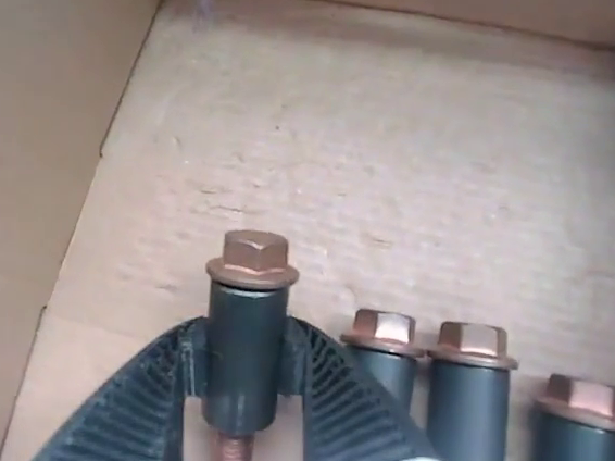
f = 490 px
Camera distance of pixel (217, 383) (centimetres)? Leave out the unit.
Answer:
10.9
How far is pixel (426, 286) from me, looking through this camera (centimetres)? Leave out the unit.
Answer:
14.2
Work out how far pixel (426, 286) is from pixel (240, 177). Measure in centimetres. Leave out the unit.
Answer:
6.6
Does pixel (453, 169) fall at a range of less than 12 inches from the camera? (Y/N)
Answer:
Y
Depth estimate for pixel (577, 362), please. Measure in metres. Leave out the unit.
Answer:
0.133
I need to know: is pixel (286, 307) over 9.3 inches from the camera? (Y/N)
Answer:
N
